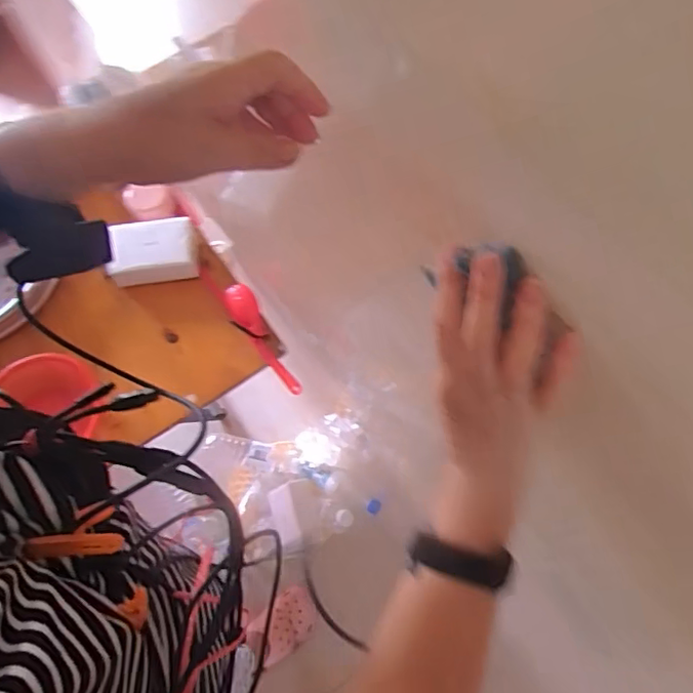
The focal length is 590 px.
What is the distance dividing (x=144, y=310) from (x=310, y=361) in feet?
1.366

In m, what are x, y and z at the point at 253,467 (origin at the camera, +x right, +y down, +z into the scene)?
(-0.204, 0.268, 1.298)

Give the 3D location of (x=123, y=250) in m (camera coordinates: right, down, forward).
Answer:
(-0.363, -0.156, 0.962)

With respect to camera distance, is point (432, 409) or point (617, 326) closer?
point (617, 326)

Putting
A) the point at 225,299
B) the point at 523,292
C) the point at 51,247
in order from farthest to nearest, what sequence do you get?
the point at 225,299 > the point at 51,247 > the point at 523,292

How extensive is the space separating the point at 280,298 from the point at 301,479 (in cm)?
40.3

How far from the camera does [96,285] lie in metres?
0.978

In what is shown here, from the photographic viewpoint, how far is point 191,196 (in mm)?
1025

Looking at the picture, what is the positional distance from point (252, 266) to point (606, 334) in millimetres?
679

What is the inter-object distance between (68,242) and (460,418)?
286 millimetres

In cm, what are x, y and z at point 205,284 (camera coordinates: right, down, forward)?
(-23.5, -10.4, 98.5)

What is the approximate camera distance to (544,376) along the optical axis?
359mm

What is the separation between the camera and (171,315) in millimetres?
977

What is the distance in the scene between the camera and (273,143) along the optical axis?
1.217 feet

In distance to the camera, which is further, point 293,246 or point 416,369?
point 416,369

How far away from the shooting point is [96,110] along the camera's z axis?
337 millimetres

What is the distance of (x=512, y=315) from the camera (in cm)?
35.2

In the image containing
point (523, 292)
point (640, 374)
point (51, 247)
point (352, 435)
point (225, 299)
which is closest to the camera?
point (523, 292)

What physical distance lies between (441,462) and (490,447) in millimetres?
909

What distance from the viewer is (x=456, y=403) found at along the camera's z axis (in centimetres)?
40.5

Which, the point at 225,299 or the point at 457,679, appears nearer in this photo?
the point at 457,679

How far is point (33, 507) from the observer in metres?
0.367

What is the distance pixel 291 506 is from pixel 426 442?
1.086 feet
